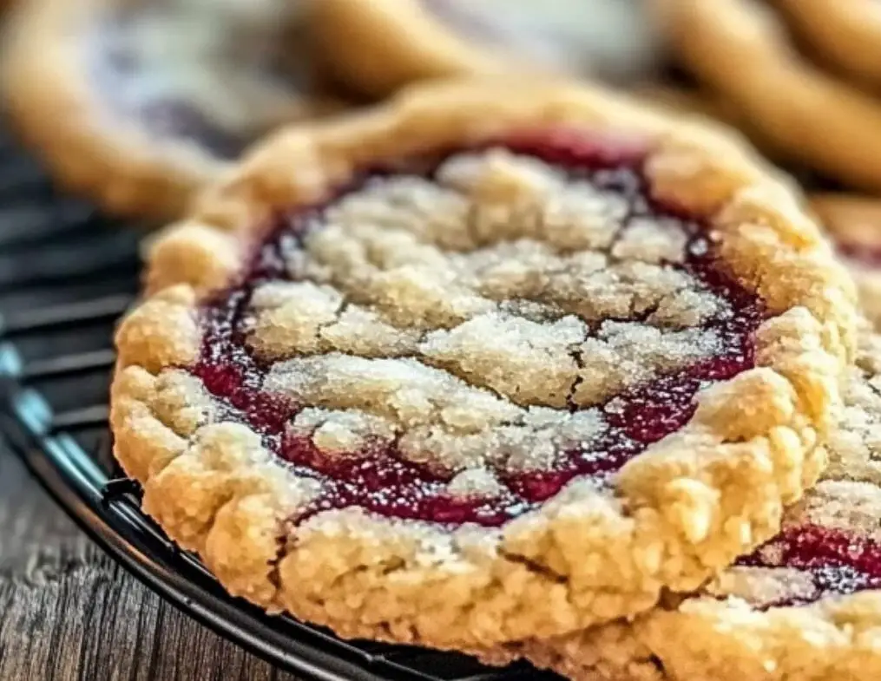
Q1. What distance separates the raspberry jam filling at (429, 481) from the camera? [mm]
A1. Roughly 211 mm.

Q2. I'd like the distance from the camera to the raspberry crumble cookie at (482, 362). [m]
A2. Roughly 0.221 m.

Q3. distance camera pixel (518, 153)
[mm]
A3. Roughly 255 mm.

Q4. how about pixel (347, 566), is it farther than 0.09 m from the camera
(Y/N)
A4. Y.

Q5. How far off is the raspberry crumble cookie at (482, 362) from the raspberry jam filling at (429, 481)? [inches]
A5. Roughly 0.7 in.

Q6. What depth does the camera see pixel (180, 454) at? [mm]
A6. Roughly 215 mm.

